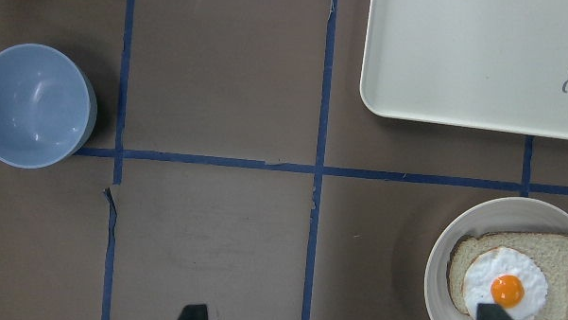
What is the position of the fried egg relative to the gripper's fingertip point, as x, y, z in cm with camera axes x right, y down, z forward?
20.8, 7.4, 32.3
